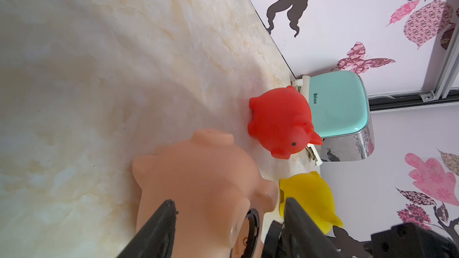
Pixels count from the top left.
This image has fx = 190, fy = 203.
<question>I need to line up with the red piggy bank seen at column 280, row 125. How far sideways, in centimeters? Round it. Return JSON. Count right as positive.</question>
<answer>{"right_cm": 8}</answer>
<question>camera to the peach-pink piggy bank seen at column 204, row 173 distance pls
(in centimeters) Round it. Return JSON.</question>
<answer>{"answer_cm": 13}</answer>
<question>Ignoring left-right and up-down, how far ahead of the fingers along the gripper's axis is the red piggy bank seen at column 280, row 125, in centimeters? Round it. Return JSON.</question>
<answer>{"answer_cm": 19}</answer>
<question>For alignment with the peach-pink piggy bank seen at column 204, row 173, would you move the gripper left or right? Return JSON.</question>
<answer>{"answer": "left"}</answer>
